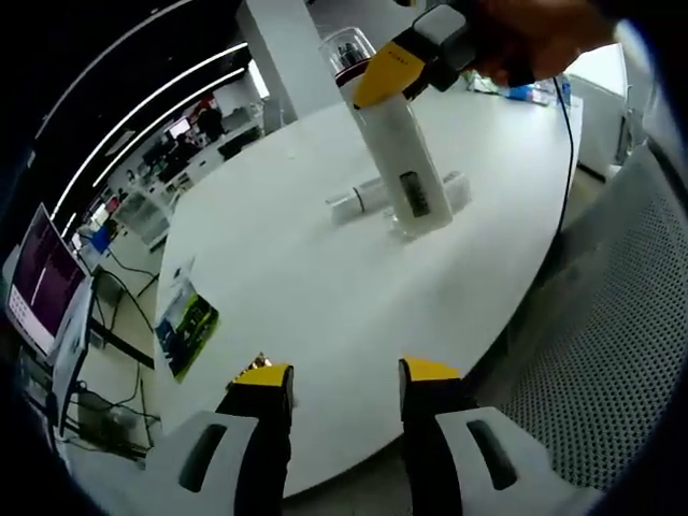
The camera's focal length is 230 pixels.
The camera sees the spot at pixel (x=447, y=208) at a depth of 5.3 inches.
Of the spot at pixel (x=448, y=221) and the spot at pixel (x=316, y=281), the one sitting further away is the spot at pixel (x=316, y=281).
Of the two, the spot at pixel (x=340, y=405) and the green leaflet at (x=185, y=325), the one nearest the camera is the spot at pixel (x=340, y=405).
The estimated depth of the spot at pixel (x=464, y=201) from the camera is 9.9 inches.
